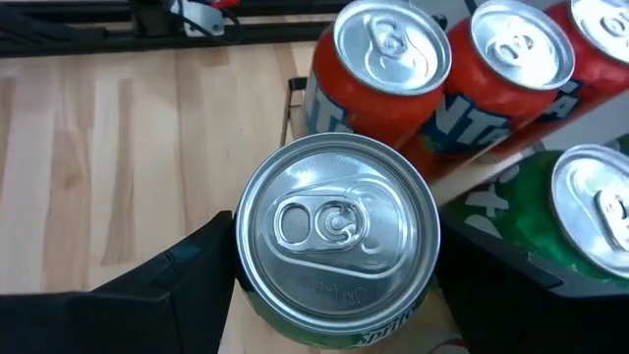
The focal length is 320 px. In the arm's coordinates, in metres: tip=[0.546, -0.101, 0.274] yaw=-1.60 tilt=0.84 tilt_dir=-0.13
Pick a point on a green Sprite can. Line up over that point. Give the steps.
Green Sprite can: pixel (551, 206)
Spot straight below the gripper: (343, 228)
Gap right in the picture ~ 0.082 m
Gap up in the picture ~ 0.011 m
Picture right, in the arm's axes = (cos(yaw), sin(yaw)) = (cos(-1.60), sin(-1.60)) = (-0.029, -1.000)
Picture up, in the arm's axes = (-sin(yaw), cos(yaw)) = (1.000, -0.029)
Move = gap right * picture right + gap up * picture up = 0.082 * (-0.029, -1.000) + 0.011 * (1.000, -0.029) = (0.009, -0.082) m
Goal = tip + move = (0.546, -0.101) + (0.009, -0.082) = (0.555, -0.183) m
Length of the move = sqrt(0.009**2 + (-0.082)**2) = 0.082 m
Lined up to begin with (within 0.02 m)? 0.082 >= 0.02, so no
